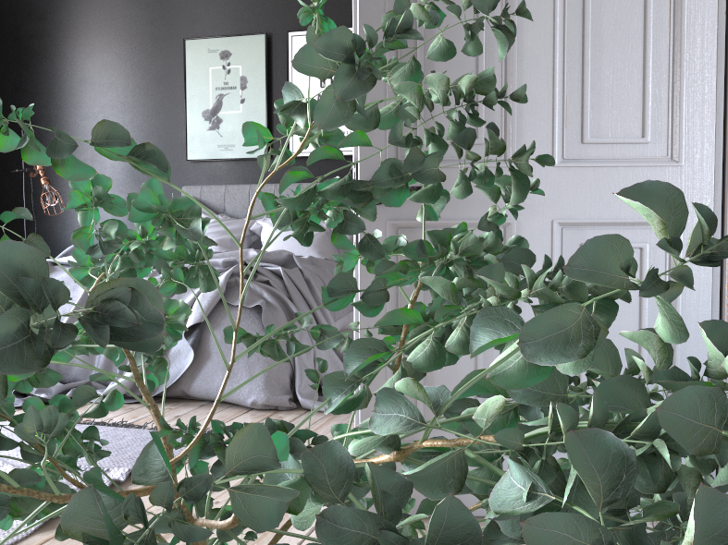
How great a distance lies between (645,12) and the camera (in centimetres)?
242

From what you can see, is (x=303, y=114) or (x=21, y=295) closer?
(x=21, y=295)

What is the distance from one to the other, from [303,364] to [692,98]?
2.39m

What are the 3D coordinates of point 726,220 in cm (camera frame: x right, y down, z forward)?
(108, -16, 245)

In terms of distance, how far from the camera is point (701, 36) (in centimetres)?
240

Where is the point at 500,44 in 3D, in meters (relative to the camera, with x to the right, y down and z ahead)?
(0.11, -0.18, 0.63)

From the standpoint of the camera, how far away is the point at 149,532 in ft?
1.08

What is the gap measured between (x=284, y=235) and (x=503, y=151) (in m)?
5.73

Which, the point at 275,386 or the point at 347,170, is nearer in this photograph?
the point at 275,386

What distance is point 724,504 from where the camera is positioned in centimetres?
26

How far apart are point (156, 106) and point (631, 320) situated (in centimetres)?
586

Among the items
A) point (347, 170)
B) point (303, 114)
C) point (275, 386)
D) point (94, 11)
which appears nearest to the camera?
point (303, 114)

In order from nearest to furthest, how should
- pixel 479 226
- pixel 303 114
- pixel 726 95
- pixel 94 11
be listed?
pixel 303 114 < pixel 479 226 < pixel 726 95 < pixel 94 11

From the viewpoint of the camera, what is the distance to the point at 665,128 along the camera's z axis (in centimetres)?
244

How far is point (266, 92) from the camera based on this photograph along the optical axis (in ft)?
23.2

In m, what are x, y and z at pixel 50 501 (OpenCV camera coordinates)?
(-0.22, 0.16, 0.57)

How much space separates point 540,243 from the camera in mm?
2437

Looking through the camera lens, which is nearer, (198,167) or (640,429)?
(640,429)

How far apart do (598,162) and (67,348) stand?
6.30 ft

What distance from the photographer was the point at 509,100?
2.43m

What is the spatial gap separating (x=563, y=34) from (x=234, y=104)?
16.7 ft

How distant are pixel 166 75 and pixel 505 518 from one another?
7.48 m

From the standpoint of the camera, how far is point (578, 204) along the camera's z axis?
2430 mm
